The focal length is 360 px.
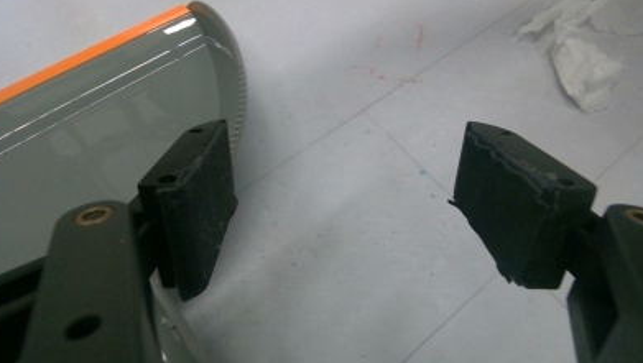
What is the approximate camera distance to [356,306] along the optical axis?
0.446ft

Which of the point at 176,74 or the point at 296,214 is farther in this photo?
the point at 176,74

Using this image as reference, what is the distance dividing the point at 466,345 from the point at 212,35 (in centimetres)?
18.8

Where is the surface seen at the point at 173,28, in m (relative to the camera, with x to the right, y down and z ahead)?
(-0.084, -0.087, 0.202)

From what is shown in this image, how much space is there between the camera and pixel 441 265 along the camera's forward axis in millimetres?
141

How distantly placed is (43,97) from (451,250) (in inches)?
8.45

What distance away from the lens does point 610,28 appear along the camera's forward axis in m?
0.189

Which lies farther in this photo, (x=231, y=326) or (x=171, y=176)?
(x=231, y=326)

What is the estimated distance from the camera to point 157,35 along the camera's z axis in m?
0.201

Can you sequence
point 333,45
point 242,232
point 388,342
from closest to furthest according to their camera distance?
1. point 388,342
2. point 242,232
3. point 333,45

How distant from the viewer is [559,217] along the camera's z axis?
70mm

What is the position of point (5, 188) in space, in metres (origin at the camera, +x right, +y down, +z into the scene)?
(-0.146, 0.003, 0.165)

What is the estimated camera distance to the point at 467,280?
0.138 m

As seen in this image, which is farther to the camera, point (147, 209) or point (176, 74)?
point (176, 74)

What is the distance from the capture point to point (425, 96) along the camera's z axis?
17.8 cm

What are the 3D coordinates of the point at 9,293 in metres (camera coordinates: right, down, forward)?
(-0.059, 0.021, 0.067)

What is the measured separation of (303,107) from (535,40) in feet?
0.431

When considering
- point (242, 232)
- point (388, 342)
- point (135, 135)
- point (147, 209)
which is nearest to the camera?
point (147, 209)

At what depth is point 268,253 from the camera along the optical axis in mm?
146

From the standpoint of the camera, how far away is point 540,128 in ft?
0.544

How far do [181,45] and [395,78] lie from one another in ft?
0.390

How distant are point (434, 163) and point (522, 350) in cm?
8.0

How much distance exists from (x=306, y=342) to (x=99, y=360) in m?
0.094
